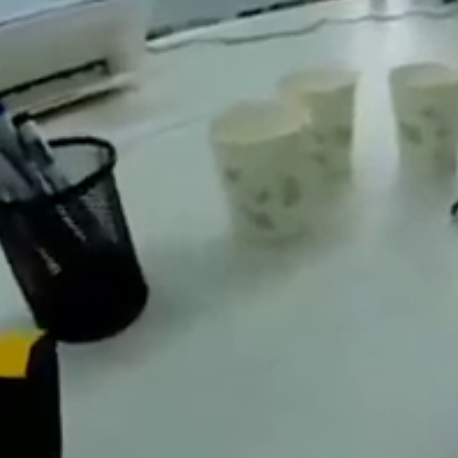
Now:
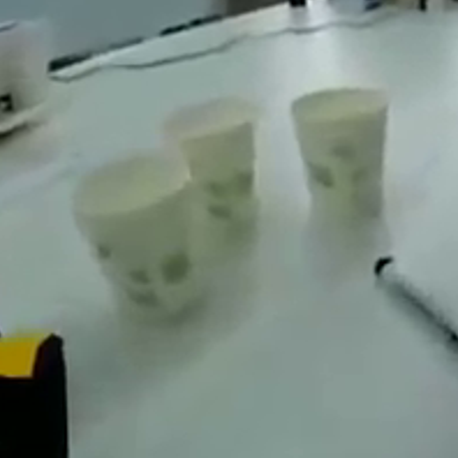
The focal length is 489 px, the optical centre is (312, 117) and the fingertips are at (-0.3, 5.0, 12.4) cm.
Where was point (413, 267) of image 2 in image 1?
out of view
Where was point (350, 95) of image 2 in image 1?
[436, 69]
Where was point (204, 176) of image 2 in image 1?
[311, 126]
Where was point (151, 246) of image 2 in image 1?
[277, 171]
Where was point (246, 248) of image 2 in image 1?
[341, 192]
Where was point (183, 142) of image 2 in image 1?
[297, 93]
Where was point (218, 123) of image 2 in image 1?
[320, 85]
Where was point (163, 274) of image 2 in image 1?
[283, 196]
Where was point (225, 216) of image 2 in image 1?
[323, 163]
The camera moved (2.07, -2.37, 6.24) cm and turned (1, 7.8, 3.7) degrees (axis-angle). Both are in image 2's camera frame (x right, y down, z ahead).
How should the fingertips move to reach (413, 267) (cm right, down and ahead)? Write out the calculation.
Same point in image 1: out of view, so can't triangulate
Estimated depth ≈ 29.5 cm
Right of the camera ≈ 6.4 cm
Down from the camera ≈ 9.5 cm
From the fingertips = (right, down, depth) - fingertips = (6.4, 9.5, 29.5) - (-0.3, 5.0, 12.4) = (6.7, 4.5, 17.1) cm
Between the fingers? no
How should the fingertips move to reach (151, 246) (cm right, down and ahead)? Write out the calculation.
Same point in image 1: (277, 171)
Lens distortion: too large to triangulate
Estimated depth ≈ 24.0 cm
Right of the camera ≈ -8.4 cm
Down from the camera ≈ 6.7 cm
From the fingertips = (right, down, depth) - fingertips = (-8.4, 6.7, 24.0) - (-0.3, 5.0, 12.4) = (-8.1, 1.7, 11.6) cm
Between the fingers? no
